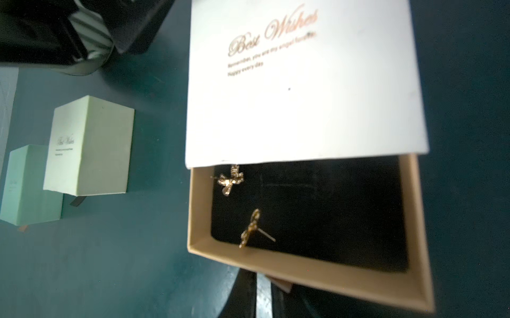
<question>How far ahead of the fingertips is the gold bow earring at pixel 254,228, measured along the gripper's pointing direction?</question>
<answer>Approximately 16 millimetres</answer>
